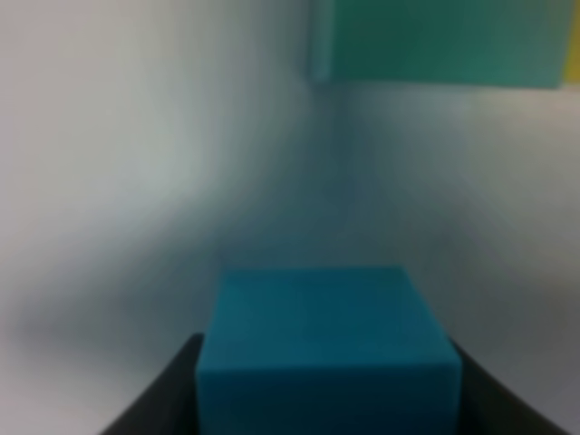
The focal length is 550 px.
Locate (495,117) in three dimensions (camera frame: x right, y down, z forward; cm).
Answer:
(5.6, -2.8, 15.5)

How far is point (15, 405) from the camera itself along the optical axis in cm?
16.4

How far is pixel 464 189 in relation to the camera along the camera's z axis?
15.9 cm

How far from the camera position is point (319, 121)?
15.2 cm

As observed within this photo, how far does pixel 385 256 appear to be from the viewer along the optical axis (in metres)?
0.162

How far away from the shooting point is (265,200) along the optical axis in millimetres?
156

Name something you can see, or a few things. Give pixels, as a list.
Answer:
- teal-green cube [444, 41]
- sky-blue cube [328, 348]

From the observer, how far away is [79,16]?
143 mm

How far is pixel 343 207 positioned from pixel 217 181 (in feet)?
0.119

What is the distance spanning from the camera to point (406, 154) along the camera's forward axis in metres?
0.156

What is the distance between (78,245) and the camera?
0.156m

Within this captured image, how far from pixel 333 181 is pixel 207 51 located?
0.049 m

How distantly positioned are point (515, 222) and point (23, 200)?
139 millimetres

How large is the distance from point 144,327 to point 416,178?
0.090 m

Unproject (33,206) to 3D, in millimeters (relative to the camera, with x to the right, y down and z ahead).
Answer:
(-71, -3, 153)
